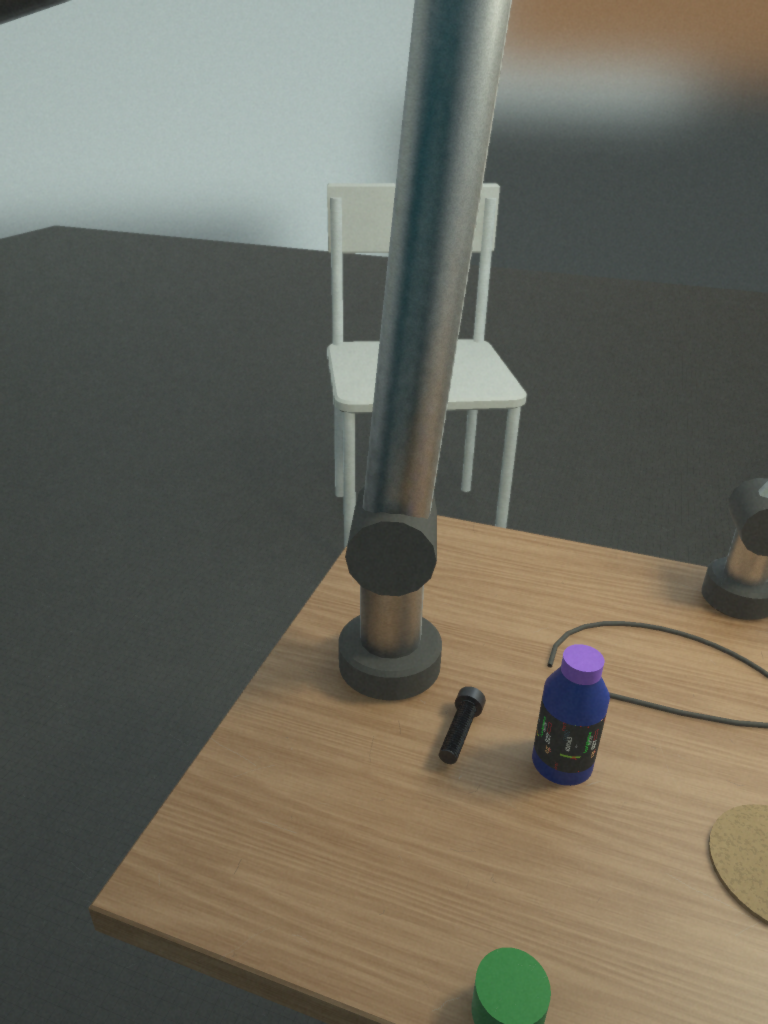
Estimate the distance between the camera and pixel (634, 514). Give it in millimetres. 2134 millimeters.
Between the bottle at (571, 717) and pixel (546, 747), what's the distance in millimetres? 44 millimeters.
Out of the bottle at (571, 717) and the cylinder at (510, 989), which is closer in? The cylinder.
